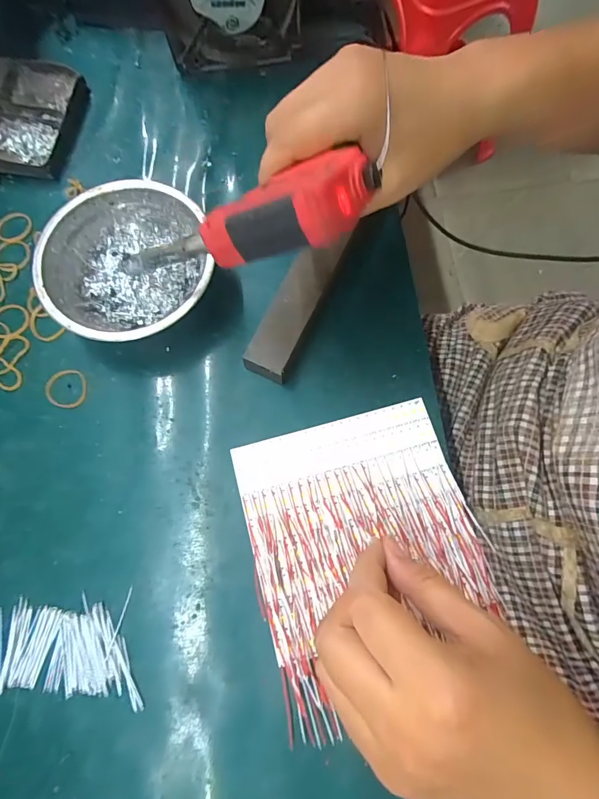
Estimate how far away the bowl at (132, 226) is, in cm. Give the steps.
Edges: (32, 262), (214, 262)
True size ≈ 13.8 cm
Apparent size = 214 - 32 = 182 px
Focal length ≈ 400 px
Depth = focal length · true size / apparent size = 400 · 13.8 / 182 = 30.3 cm
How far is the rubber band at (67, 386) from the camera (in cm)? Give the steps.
Edges: (44, 389), (87, 389)
True size ≈ 3.2 cm
Apparent size = 87 - 44 = 43 px
Depth = focal length · true size / apparent size = 400 · 3.2 / 43 = 29.8 cm
